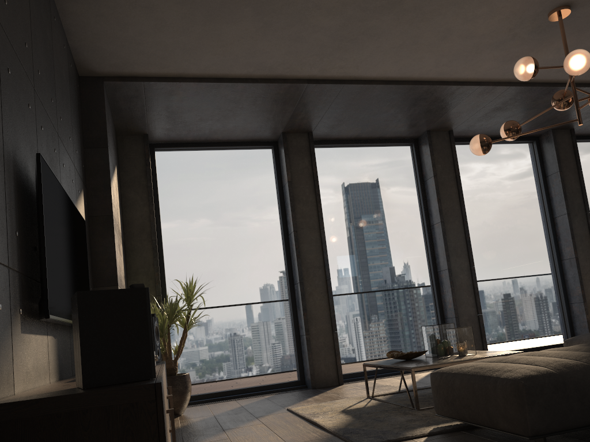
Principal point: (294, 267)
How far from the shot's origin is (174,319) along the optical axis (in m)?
4.74

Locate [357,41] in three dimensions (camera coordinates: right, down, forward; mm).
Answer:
(536, -1945, 4365)

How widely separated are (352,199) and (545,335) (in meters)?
3.20

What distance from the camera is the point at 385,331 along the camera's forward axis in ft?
20.7

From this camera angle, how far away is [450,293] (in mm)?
6288

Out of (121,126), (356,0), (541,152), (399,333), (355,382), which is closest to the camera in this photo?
(356,0)

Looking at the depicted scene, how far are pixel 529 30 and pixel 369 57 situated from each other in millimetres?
1421

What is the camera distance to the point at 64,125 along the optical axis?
3416 millimetres

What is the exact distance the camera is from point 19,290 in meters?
2.03

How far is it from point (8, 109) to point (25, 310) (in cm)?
83

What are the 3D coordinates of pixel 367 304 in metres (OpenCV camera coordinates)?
(0.89, 0.46, 6.29)

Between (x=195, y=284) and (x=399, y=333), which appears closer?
(x=195, y=284)

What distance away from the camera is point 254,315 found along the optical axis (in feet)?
19.5

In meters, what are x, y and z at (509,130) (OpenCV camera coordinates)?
(2.01, -1.29, 4.77)

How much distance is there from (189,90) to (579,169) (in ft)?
17.7

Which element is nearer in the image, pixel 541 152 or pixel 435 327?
pixel 435 327

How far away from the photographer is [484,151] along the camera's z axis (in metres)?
4.48

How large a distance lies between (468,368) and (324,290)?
3189 mm

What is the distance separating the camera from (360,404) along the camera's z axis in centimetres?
403

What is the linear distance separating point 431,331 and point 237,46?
2.86m

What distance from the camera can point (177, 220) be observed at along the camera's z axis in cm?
588

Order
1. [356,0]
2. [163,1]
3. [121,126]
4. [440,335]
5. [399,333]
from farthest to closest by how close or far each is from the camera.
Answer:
1. [399,333]
2. [121,126]
3. [440,335]
4. [356,0]
5. [163,1]

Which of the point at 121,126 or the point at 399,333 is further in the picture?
the point at 399,333
